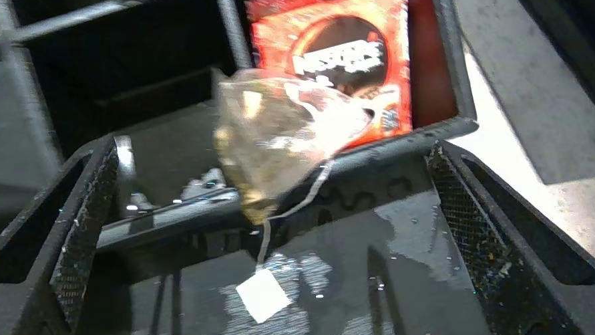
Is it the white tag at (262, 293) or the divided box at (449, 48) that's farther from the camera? Between the white tag at (262, 293) and the divided box at (449, 48), the more distant from the lens is the white tag.
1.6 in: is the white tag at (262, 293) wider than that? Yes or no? no
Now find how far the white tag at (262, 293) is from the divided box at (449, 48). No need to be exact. A string stretched from the divided box at (449, 48) to the white tag at (262, 293) would measure 5 in.
